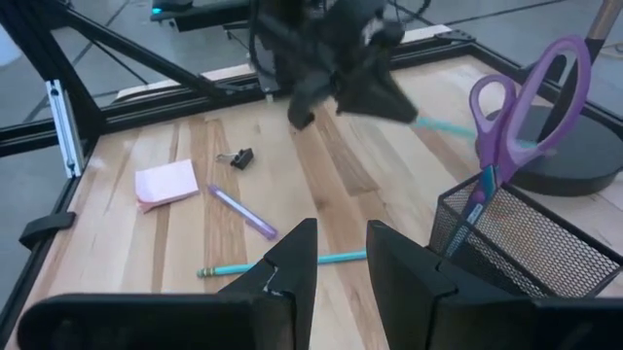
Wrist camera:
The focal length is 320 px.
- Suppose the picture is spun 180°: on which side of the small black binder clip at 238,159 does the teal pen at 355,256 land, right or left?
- left
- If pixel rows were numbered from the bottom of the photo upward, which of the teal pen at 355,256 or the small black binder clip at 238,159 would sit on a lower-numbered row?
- the teal pen
